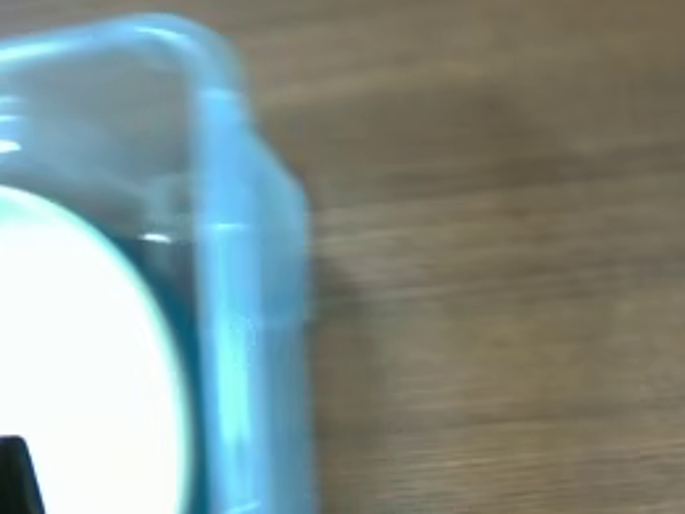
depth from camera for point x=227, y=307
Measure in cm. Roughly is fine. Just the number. 26
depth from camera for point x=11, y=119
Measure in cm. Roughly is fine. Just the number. 33
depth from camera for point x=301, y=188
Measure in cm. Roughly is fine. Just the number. 40
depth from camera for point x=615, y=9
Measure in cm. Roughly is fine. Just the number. 37
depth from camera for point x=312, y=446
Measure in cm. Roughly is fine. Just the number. 39
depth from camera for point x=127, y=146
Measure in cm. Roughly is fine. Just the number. 37
